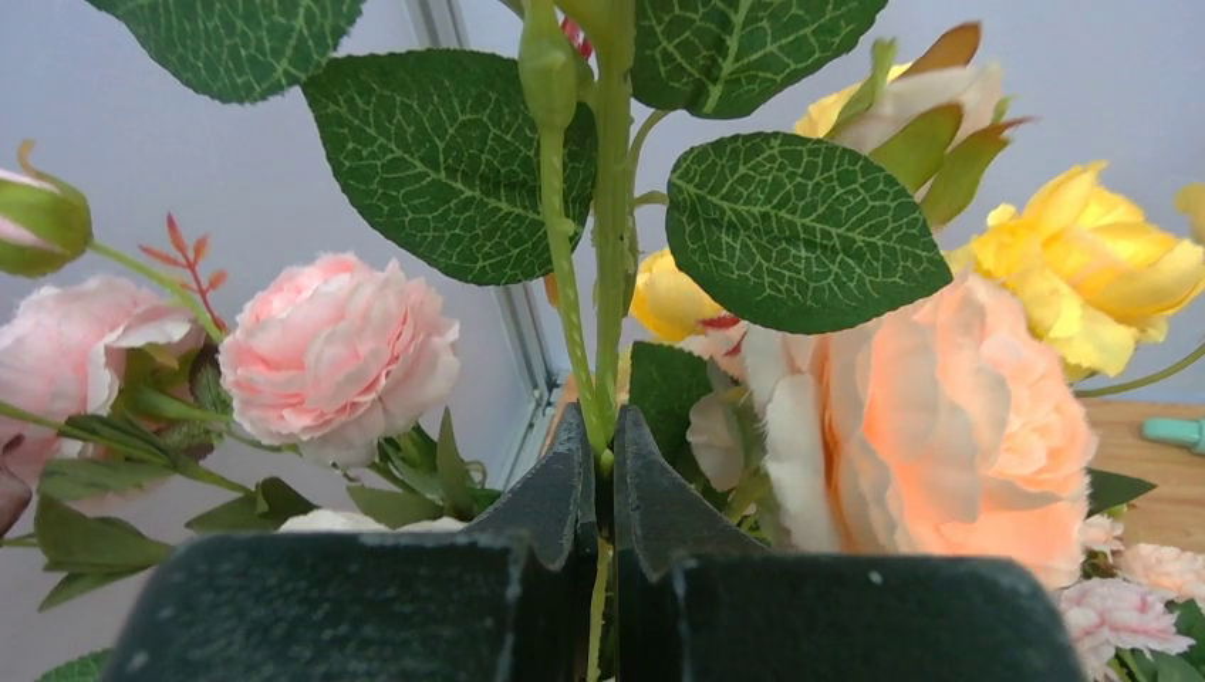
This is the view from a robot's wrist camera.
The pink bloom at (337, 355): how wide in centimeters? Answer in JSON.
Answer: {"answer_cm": 7.4}
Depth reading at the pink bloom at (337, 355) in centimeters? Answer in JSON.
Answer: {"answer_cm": 18.7}
